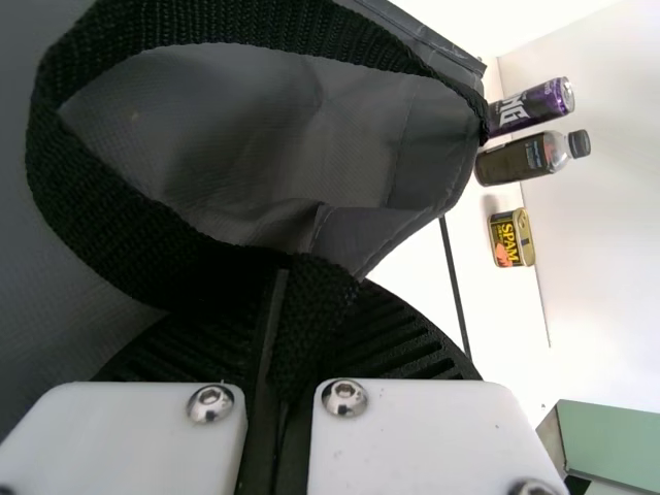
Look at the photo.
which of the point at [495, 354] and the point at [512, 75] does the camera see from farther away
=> The point at [512, 75]
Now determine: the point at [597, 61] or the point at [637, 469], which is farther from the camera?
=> The point at [637, 469]
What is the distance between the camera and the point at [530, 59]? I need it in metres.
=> 0.762 m
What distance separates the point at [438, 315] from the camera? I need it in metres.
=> 0.559 m
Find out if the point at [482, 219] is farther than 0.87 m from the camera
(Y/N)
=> N
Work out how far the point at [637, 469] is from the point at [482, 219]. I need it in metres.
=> 2.417 m
